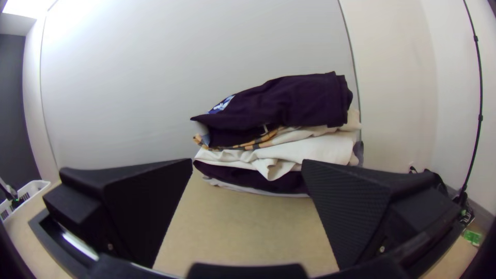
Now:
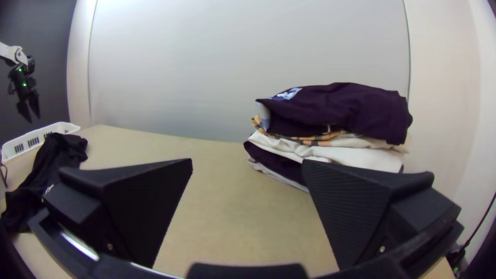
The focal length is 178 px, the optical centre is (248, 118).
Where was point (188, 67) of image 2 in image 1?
[132, 100]
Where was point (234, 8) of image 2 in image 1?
[163, 30]
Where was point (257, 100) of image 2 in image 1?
[191, 119]
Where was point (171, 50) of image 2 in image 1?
[113, 86]
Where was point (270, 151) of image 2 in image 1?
[218, 164]
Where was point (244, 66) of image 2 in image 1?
[182, 86]
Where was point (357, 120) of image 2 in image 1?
[291, 113]
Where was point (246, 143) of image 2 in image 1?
[195, 163]
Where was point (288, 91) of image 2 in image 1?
[223, 102]
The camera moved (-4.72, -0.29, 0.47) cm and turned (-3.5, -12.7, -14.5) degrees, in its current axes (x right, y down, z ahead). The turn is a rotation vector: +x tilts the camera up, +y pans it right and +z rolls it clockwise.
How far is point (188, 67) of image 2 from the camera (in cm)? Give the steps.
In image 1: (132, 100)
Lens distortion: too large to triangulate
Depth ≈ 70.0 cm
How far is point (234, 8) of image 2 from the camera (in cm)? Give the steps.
In image 1: (163, 30)
Lens distortion: too large to triangulate
Depth ≈ 61.2 cm
